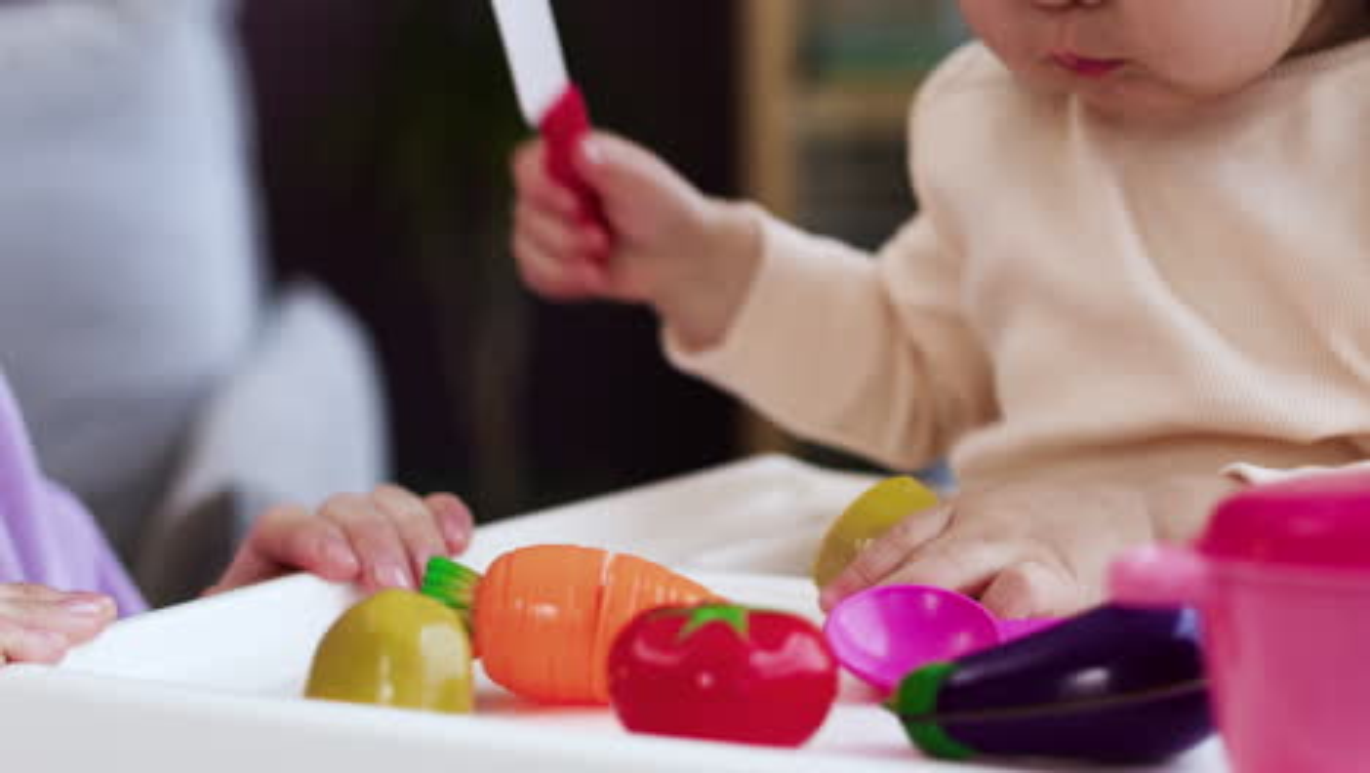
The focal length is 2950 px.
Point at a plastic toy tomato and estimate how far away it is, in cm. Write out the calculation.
Pixel: (724, 674)
Edges: (610, 669), (835, 683)
Apparent size = √((835 − 610)² + (683 − 669)²) = 225 px
Physical size ≈ 7.2 cm
Distance = focal length × physical size ÷ apparent size = 2950 × 7.2 ÷ 225 = 94.4 cm
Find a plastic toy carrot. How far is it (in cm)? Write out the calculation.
Pixel: (554, 613)
Edges: (425, 592), (715, 598)
Apparent size = √((715 − 425)² + (598 − 592)²) = 290 px
Physical size ≈ 10.2 cm
Distance = focal length × physical size ÷ apparent size = 2950 × 10.2 ÷ 290 = 103.8 cm
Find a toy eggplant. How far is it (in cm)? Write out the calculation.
Pixel: (1069, 692)
Edges: (891, 710), (1201, 674)
Apparent size = √((1201 − 891)² + (710 − 674)²) = 312 px
Physical size ≈ 9.6 cm
Distance = focal length × physical size ÷ apparent size = 2950 × 9.6 ÷ 312 = 90.8 cm
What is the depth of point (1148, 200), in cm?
134.9
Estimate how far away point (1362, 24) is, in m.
1.328
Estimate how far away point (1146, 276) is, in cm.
133.6
